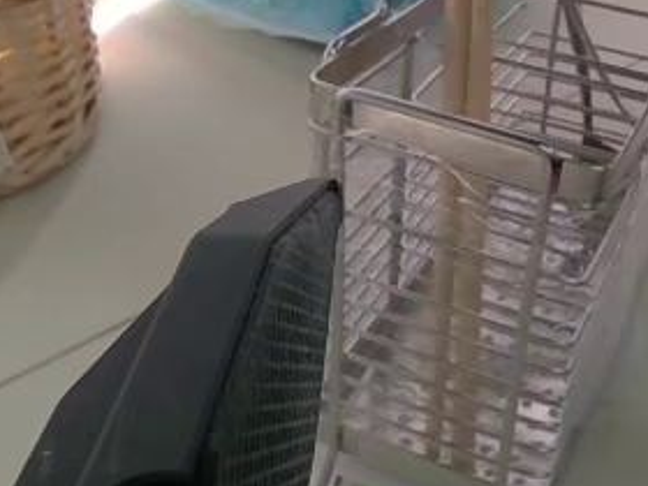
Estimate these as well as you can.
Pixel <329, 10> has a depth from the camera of 0.556 m.
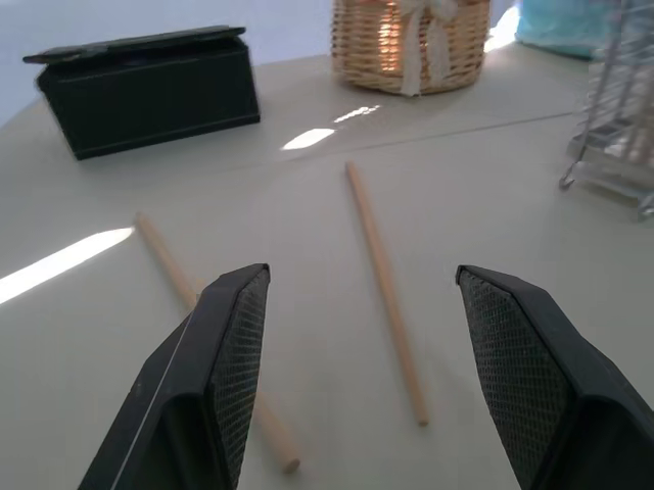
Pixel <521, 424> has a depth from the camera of 0.071 m.
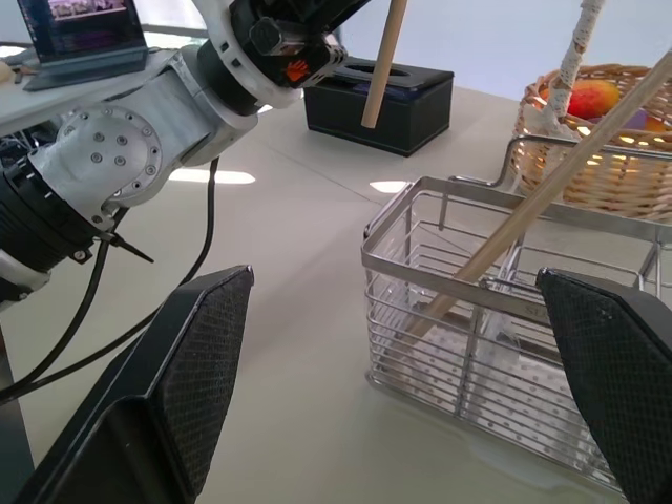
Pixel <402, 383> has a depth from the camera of 0.308 m.
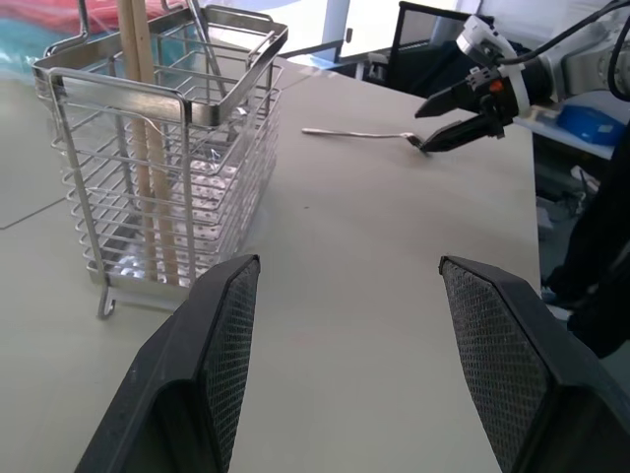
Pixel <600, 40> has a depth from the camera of 0.376 m.
